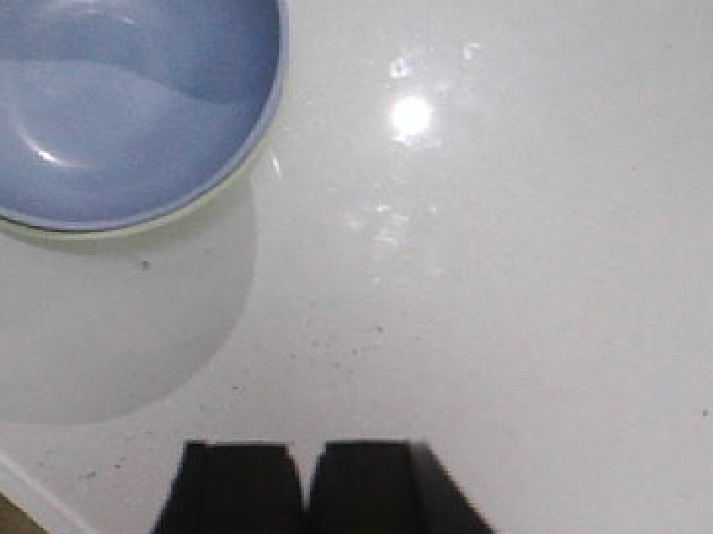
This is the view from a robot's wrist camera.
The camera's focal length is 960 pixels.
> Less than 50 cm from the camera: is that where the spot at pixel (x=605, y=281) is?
yes
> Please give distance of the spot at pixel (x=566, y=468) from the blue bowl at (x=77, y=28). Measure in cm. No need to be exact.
24 cm
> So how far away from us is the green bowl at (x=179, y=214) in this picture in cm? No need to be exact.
31 cm
